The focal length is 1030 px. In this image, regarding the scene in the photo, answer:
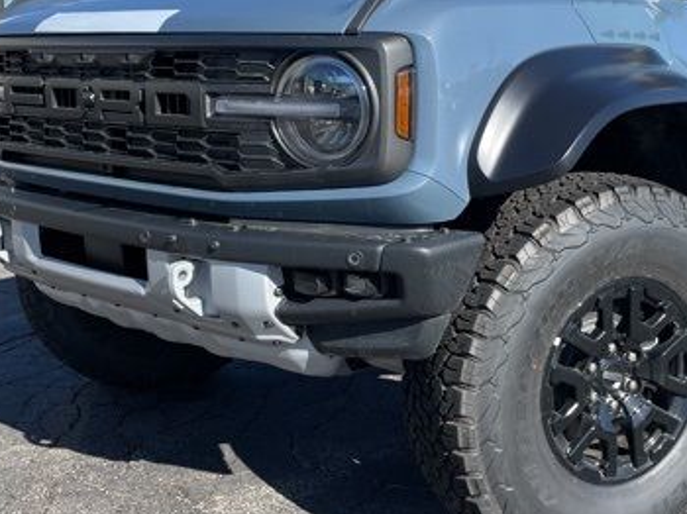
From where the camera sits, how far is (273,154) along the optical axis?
7.61ft

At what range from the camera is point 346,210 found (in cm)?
229

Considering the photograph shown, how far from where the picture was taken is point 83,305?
2.86m

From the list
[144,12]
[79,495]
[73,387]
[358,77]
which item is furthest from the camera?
[73,387]

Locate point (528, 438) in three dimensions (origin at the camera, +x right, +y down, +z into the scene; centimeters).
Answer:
(43, 42, 239)

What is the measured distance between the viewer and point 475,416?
2286 millimetres

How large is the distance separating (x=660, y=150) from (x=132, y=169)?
150 centimetres

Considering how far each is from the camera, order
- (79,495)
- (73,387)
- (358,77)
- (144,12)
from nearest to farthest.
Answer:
(358,77)
(144,12)
(79,495)
(73,387)

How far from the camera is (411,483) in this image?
3.18 meters

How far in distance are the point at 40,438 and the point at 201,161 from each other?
5.18ft

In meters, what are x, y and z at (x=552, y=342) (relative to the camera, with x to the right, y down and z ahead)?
(0.49, 0.20, 2.41)

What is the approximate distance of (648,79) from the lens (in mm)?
2568

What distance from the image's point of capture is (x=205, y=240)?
2.35 meters

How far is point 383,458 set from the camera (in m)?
3.37

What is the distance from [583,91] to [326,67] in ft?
2.02

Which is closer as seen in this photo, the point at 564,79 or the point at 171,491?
the point at 564,79

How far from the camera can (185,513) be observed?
3.03m

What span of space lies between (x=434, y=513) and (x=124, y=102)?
1.41 m

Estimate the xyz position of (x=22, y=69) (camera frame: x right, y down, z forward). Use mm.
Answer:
(-912, -537, 3017)

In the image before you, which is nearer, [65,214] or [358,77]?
[358,77]

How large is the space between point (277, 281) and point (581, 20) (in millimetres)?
1038

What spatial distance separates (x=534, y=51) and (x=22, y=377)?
2.68 metres

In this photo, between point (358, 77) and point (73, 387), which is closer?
point (358, 77)
